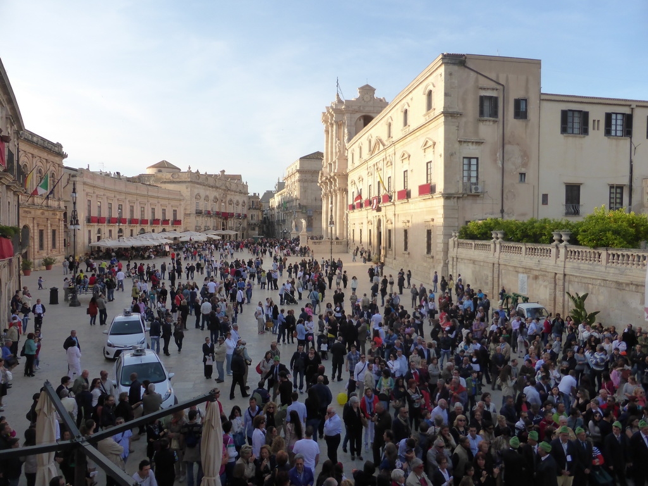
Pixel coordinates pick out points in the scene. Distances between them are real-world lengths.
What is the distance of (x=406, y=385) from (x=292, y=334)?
21.0 ft

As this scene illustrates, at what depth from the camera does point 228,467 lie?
6.93 meters

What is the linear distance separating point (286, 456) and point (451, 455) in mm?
2301

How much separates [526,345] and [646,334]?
2.94 m

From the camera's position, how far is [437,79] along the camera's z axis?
91.1 ft

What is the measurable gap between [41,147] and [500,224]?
3059 cm

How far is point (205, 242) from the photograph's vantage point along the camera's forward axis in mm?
66438

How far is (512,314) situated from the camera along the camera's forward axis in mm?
14586

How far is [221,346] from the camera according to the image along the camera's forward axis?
1186cm

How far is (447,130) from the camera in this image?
89.1 ft

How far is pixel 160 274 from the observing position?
98.6 ft

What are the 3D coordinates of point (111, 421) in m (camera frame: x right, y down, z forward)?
(-3.45, 2.90, 7.88)

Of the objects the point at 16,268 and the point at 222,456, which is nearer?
the point at 222,456

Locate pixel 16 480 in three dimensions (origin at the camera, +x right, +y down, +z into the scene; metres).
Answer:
(-4.35, 3.36, 6.86)

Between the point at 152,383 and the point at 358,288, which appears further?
the point at 358,288

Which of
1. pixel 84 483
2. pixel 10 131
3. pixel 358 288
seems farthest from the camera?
pixel 358 288

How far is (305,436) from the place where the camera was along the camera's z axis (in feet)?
22.1

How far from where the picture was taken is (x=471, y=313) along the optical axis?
15.9 meters

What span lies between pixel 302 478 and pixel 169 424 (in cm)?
233

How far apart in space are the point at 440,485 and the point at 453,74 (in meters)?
24.7

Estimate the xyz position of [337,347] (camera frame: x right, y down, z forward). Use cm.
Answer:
(32, 250, 1159)

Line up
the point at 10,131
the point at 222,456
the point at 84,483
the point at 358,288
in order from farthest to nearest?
the point at 358,288 > the point at 10,131 > the point at 222,456 > the point at 84,483

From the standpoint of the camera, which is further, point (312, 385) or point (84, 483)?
point (312, 385)
